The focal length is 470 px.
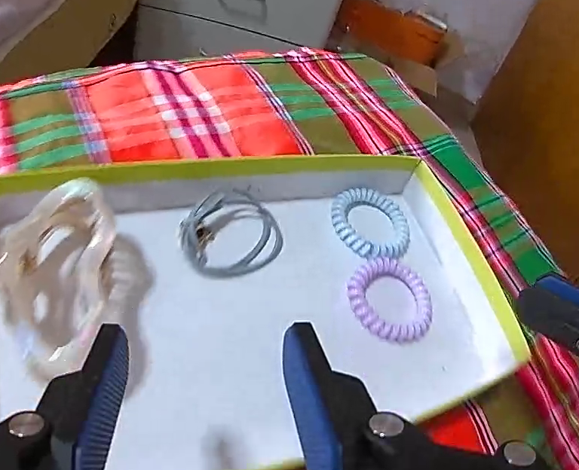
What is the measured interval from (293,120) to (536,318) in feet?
0.69

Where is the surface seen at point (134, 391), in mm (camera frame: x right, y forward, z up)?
(-64, 184, -68)

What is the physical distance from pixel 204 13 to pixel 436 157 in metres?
0.66

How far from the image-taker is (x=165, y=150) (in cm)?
26.5

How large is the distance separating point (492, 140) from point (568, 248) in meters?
0.52

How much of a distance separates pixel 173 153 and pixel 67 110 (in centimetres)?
7.6

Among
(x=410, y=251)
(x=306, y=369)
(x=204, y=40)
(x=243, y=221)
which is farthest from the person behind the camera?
(x=204, y=40)

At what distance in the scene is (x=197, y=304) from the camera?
0.22 meters

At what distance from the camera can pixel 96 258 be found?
17.8 cm

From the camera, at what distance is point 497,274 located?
0.31m

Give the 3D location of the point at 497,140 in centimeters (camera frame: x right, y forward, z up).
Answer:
(62.6, 126.3, 26.8)

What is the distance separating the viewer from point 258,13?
2.701ft

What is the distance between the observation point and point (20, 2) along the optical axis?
1.465 ft

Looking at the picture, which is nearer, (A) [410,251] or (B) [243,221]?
(B) [243,221]

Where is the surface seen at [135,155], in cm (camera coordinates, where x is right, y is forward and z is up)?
(-8.9, 25.7, 4.6)

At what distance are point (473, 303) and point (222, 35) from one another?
2.536 feet

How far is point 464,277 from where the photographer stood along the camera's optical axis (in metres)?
0.27

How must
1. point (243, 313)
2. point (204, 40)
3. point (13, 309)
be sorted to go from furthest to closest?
point (204, 40)
point (243, 313)
point (13, 309)

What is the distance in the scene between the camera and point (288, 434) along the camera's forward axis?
0.20 m

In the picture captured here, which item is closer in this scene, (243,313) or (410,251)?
(243,313)

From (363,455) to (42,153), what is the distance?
23.5 cm

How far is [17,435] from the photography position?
6.6cm

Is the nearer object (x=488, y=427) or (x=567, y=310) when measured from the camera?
(x=567, y=310)
